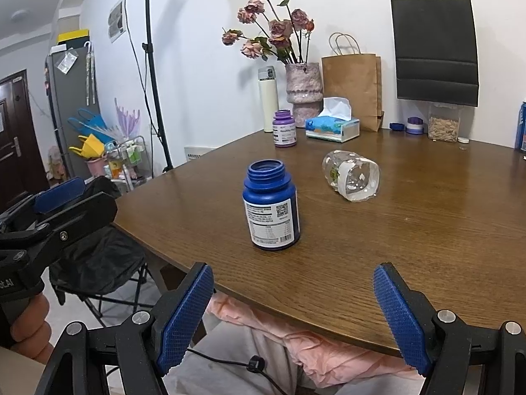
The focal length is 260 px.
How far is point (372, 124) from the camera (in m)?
0.810
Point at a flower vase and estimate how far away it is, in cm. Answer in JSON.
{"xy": [303, 78], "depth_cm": 82.2}
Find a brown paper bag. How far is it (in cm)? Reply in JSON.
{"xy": [352, 78], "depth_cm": 79.2}
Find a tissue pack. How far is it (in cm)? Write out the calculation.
Pixel: (326, 127)
Opposite edges: (305, 126), (359, 131)
Apparent span = √((359 - 305)² + (131 - 126)²) = 54 px
Physical span ≈ 16.2 cm
Distance = focal length · physical span / apparent span = 260 · 16.2 / 54 = 78.0 cm
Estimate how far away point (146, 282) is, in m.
1.215
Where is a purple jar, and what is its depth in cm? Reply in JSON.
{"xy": [284, 123], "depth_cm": 67.6}
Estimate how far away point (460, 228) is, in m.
0.304
